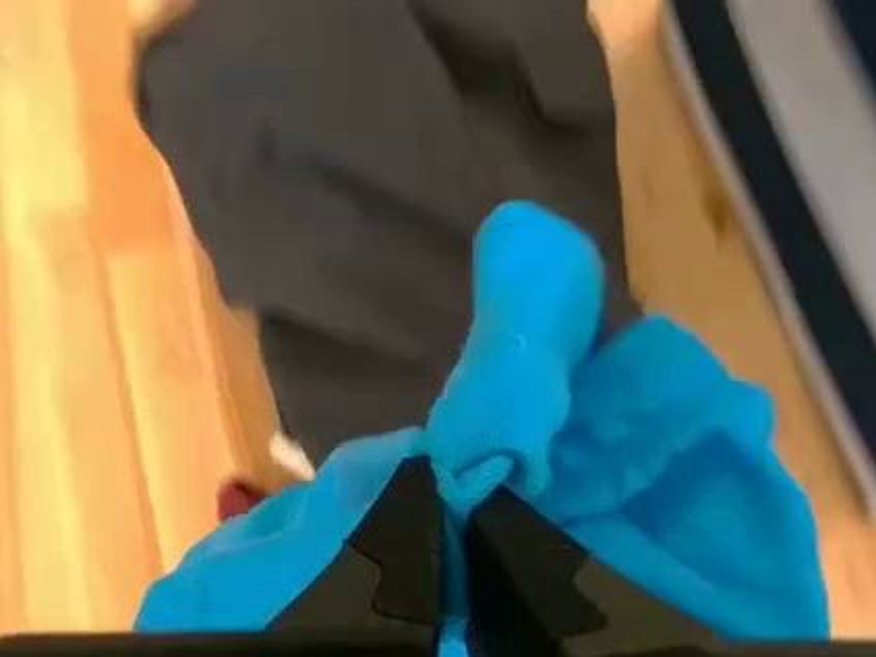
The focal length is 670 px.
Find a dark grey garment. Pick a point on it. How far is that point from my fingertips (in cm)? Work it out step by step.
Where the fingertips would meet: pixel (448, 491), depth ≈ 10.9 cm
Dark grey garment: pixel (355, 117), depth ≈ 30.9 cm
Ahead = object depth - fingertip depth = 30.9 - 10.9 = 20.0 cm
Right of the fingertips ≈ -2.4 cm
Down from the fingertips ≈ -13.8 cm
Straight-line distance = √(ahead² + right² + down²) = √(20.0² + (-2.4)² + (-13.8)²) = 24.4 cm
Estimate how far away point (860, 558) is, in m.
0.352
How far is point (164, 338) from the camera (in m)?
0.390
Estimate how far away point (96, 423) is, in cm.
38.1
